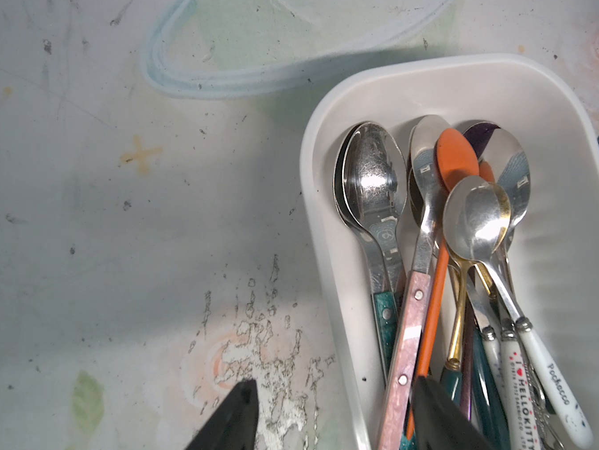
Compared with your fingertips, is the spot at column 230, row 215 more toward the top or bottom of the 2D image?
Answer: top
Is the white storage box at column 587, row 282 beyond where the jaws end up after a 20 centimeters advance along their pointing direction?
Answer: no
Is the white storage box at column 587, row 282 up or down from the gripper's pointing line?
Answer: down
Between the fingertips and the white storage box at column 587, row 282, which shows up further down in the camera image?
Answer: the fingertips
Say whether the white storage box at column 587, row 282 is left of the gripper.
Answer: no
